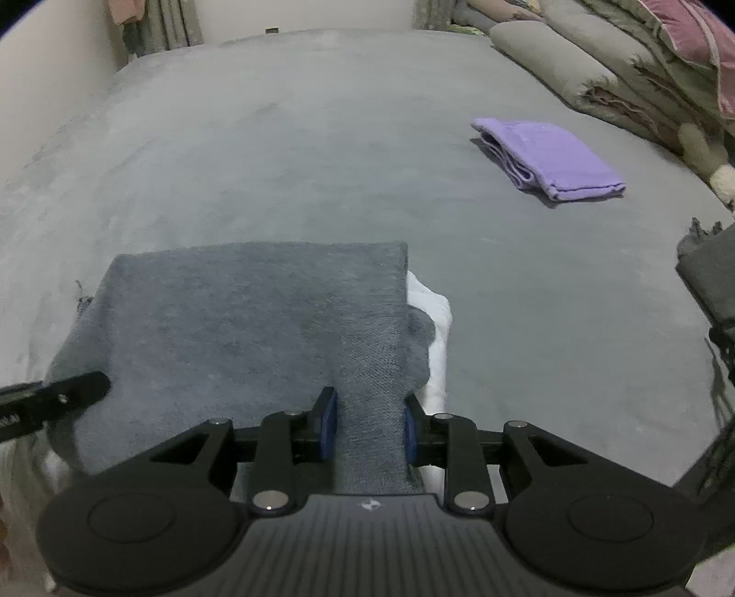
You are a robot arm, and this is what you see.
From this vantage point, how far off is point (444, 48)?
Answer: Depth: 62.4 cm.
Give the 3D distance separating point (444, 48) and point (312, 384).
Answer: Close to 84.4 cm.
Camera distance of point (460, 136)?
Answer: Estimated at 37.8 cm.
how far between point (212, 154) and point (456, 385)
Answer: 35.3 cm or so.
depth of point (334, 120)
Answer: Roughly 37.8 cm.
Which is the more distant of point (582, 303) and point (312, 384)?
Answer: Point (582, 303) is the farther one.
